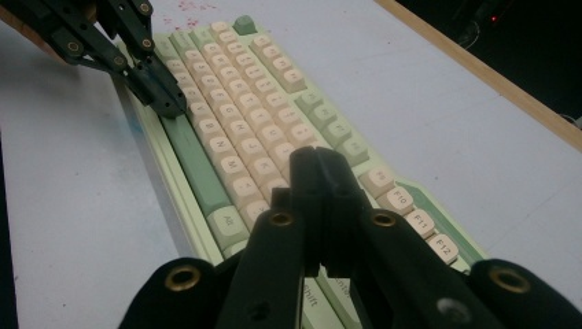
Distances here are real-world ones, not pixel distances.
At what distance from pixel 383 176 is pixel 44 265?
0.676 ft

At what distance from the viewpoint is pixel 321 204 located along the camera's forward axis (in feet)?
0.269

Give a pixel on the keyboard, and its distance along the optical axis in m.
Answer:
[240, 88], 0.240 m

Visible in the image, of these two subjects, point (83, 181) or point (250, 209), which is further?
point (83, 181)

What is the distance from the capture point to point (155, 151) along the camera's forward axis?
203 mm

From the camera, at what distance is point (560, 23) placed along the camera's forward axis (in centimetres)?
135.7

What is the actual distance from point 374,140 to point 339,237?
0.214 meters

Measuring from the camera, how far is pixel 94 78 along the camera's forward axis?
26.0cm

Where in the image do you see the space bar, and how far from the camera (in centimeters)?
[192, 155], 19.5 centimeters

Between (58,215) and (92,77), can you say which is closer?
(58,215)

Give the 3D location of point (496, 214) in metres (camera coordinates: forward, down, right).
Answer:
(0.250, 0.042, 0.174)

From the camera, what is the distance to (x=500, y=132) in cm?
32.6

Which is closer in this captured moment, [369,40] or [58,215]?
[58,215]

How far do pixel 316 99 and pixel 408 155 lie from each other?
0.106 meters

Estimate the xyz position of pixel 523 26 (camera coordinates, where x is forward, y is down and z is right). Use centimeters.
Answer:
(149.7, -69.7, 118.0)

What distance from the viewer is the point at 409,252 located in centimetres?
6.2

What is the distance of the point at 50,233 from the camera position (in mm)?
173

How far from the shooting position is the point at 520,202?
265 mm

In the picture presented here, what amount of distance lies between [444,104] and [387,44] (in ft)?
0.409
